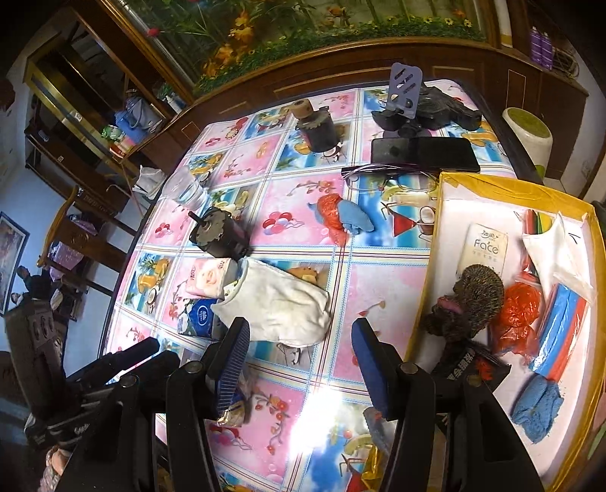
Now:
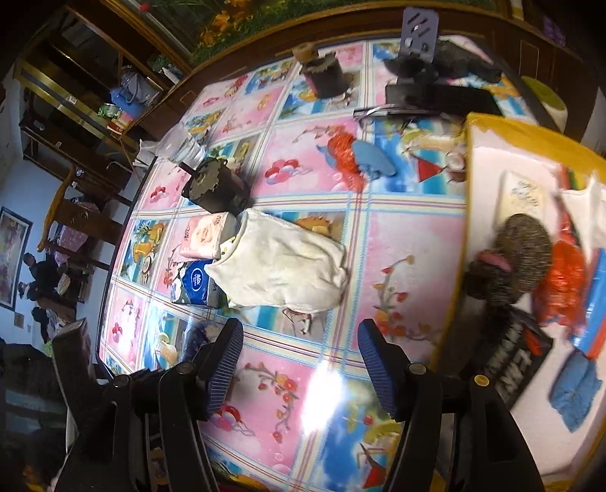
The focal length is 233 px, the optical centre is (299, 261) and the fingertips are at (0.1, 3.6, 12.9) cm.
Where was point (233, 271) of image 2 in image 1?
[236, 312]
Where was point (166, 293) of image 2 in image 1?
[172, 324]
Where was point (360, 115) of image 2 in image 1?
[346, 173]
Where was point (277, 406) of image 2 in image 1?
[271, 423]
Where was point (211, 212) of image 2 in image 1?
[215, 256]
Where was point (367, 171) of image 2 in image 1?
[350, 228]
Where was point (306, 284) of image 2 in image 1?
[296, 325]
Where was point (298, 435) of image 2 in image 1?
[289, 448]
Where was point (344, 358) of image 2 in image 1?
[326, 384]
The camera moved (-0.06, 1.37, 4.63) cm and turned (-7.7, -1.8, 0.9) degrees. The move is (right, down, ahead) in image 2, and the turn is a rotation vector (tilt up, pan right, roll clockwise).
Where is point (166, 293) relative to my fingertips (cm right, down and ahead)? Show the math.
In image 1: (172, 324)
Lens distortion: too large to triangulate
Depth ≈ 30.3 cm
Right of the camera ≈ -19.6 cm
Down from the camera ≈ 4.7 cm
Offset = (right, down, depth) − fingertips = (-19.6, 4.7, 30.3) − (0.1, 3.6, 12.9) = (-19.7, 1.1, 17.4) cm
Would closing now pinch that exact spot? no
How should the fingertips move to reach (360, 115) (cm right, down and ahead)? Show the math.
In image 1: (346, 173)
Lens distortion: too large to triangulate
Depth ≈ 22.7 cm
Right of the camera ≈ 7.1 cm
Down from the camera ≈ -17.0 cm
Offset = (right, down, depth) − fingertips = (7.1, -17.0, 22.7) − (0.1, 3.6, 12.9) = (7.0, -20.6, 9.8) cm
Would closing now pinch that exact spot? no
